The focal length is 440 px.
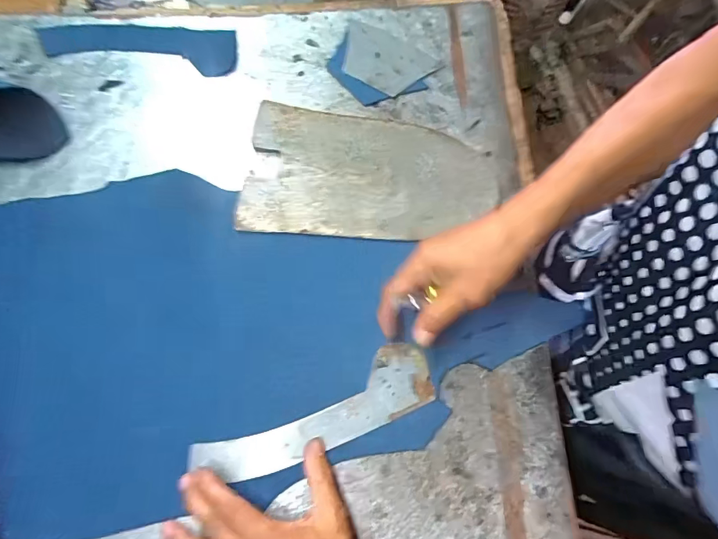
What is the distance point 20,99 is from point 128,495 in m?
0.39

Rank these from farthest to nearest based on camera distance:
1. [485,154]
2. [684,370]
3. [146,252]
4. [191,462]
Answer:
[485,154]
[146,252]
[191,462]
[684,370]

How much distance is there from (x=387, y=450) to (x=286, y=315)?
0.510 feet

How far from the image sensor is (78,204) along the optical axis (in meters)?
0.43

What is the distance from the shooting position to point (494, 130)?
48.4cm

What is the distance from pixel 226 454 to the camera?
0.38 metres

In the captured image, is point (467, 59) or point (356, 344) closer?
point (356, 344)

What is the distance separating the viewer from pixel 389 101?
0.50 meters

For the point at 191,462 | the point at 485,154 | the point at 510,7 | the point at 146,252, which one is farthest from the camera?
the point at 510,7

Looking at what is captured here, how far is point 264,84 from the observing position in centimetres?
49.2

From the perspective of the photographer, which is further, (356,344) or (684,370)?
(356,344)

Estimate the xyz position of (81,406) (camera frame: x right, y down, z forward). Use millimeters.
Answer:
(-250, 123, 396)

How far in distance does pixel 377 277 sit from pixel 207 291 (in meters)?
0.17

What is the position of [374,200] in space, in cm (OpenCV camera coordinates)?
(1.6, -7.1, 45.5)

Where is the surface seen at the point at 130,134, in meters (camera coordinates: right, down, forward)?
(-0.246, -0.146, 0.476)

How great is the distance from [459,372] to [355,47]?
1.242ft

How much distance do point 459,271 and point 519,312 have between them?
109 millimetres

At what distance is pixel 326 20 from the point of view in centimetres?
52.8

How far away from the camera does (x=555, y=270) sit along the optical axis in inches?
21.51

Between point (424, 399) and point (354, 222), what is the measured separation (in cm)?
18.4

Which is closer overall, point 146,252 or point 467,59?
point 146,252

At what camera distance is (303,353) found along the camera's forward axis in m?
0.42

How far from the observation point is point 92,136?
1.545 ft
